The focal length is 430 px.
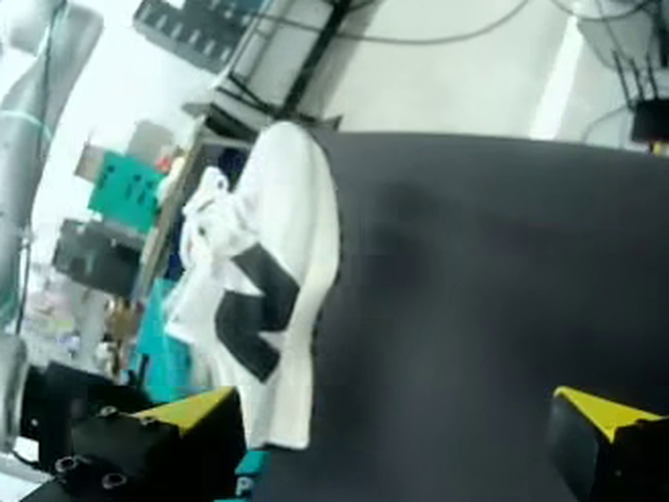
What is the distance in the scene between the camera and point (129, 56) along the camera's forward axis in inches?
105.17

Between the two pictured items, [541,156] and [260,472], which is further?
[260,472]

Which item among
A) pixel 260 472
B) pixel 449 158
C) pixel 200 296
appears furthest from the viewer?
pixel 260 472

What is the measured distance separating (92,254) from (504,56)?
264.0cm

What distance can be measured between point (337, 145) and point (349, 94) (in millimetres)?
2132

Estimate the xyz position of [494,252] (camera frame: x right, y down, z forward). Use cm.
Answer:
(13.7, 0.2, 35.2)

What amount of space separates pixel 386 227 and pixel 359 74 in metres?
2.399

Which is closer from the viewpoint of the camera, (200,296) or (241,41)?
(200,296)

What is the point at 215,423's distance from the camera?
9.7 cm

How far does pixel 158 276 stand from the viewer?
2817mm

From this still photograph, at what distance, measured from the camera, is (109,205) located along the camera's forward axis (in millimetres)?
2623

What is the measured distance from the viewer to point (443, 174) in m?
0.440

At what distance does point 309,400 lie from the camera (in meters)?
0.345

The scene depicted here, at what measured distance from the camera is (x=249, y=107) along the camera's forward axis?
3.137 m

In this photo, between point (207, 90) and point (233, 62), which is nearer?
point (233, 62)

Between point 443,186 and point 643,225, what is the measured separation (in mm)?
222

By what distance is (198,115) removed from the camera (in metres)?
2.886

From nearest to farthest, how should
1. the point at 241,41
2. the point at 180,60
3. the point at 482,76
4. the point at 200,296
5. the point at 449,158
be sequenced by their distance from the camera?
the point at 200,296
the point at 449,158
the point at 482,76
the point at 241,41
the point at 180,60

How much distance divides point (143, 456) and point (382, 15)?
3135 millimetres

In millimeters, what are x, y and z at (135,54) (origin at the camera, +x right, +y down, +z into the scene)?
(-1505, -1392, 2683)

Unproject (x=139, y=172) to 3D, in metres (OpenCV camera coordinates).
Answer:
(-1.338, -0.510, 2.690)

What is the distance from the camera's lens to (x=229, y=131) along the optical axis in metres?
2.678

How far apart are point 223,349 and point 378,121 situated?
210.0 centimetres
